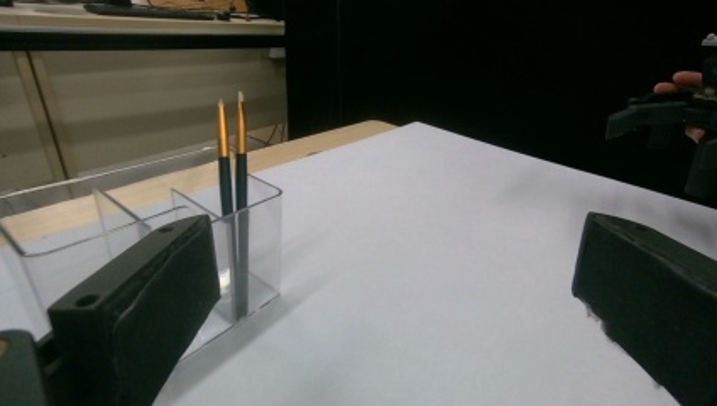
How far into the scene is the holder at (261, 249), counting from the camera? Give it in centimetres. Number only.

23.4

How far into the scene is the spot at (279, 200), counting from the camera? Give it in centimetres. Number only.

23.1

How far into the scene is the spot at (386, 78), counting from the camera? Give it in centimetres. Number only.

148.8

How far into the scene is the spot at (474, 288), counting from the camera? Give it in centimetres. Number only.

30.6

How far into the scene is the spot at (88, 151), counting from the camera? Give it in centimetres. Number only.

128.4

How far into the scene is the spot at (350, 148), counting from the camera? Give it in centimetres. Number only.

56.2

